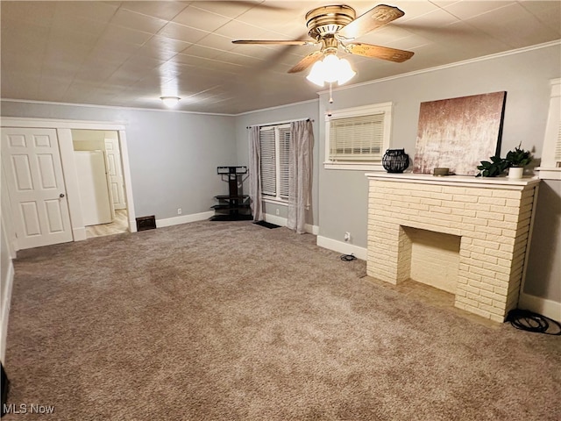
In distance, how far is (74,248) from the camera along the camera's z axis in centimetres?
489

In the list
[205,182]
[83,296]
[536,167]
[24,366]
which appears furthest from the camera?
[205,182]

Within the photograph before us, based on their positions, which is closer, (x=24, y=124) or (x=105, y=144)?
(x=24, y=124)

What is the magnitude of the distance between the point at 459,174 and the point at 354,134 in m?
1.51

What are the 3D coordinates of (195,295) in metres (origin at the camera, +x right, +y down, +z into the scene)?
(-0.96, 0.95, 3.25)

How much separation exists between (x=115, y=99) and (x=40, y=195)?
2.11m

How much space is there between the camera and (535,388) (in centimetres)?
189

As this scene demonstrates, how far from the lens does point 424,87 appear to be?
3.28 metres

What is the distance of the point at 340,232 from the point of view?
4480 mm

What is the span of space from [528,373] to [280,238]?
376cm

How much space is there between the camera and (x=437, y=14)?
1.88 m

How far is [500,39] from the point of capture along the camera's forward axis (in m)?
2.34

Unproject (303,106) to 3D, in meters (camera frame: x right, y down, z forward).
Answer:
(0.42, -1.89, 5.25)

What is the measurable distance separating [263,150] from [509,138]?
176 inches

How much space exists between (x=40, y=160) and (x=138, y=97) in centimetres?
205

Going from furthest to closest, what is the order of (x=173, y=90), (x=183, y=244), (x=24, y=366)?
(x=183, y=244) > (x=173, y=90) > (x=24, y=366)

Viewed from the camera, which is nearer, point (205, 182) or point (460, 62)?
point (460, 62)

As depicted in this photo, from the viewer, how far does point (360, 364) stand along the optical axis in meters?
2.13

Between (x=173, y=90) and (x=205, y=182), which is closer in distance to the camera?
(x=173, y=90)

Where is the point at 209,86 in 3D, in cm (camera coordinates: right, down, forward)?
(-94, -166, 384)

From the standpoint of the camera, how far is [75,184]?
5.22m

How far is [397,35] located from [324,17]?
854mm

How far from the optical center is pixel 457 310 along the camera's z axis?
2822 millimetres
